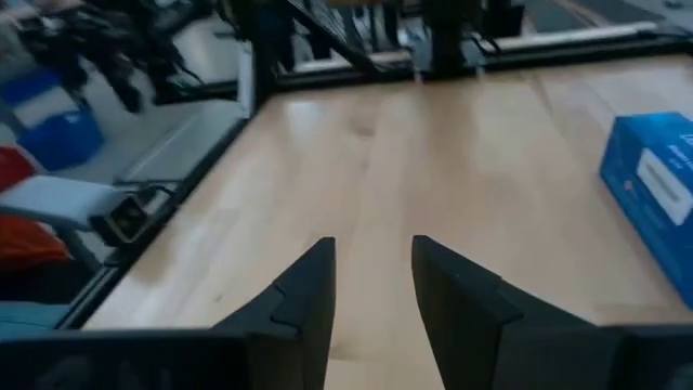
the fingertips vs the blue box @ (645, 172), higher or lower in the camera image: lower
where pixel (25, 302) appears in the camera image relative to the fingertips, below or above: below
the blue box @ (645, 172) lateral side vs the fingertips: right
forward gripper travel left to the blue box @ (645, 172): 17.5 cm
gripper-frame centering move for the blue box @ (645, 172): right by 23.5 cm, down by 2.9 cm
